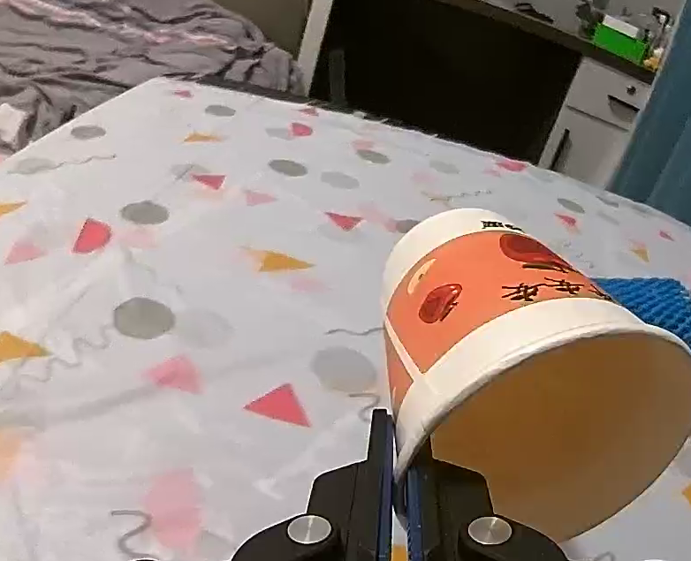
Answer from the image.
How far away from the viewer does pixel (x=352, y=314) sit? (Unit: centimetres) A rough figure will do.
29 cm, roughly.

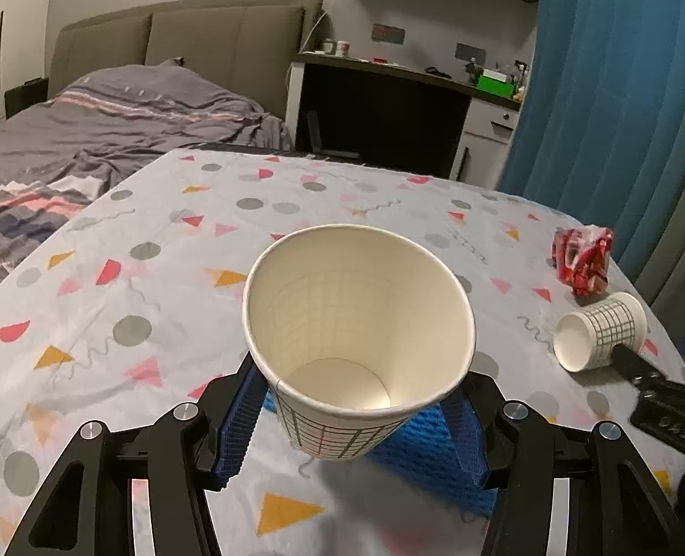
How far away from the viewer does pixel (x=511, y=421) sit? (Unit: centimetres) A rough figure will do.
7 cm, roughly.

